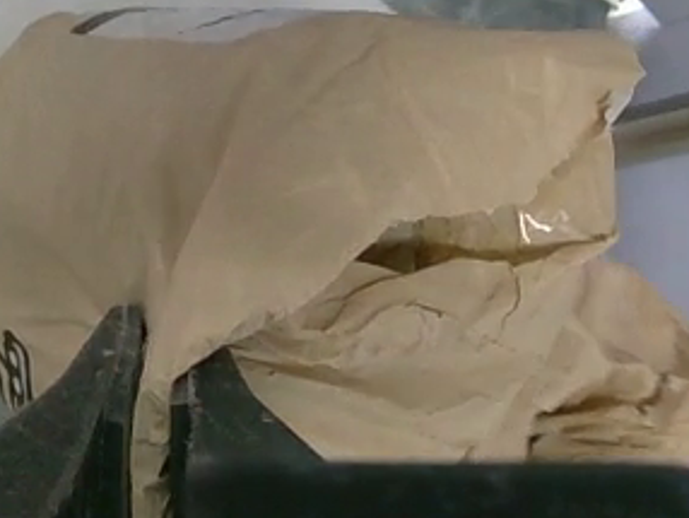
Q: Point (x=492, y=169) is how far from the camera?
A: 14.6 cm
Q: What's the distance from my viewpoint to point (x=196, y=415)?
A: 9.8 cm
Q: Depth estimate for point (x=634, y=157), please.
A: 40.1 cm
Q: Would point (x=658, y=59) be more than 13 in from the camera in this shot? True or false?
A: true
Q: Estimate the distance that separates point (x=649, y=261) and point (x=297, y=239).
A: 54.7 cm
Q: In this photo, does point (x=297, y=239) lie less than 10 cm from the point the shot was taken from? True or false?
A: false
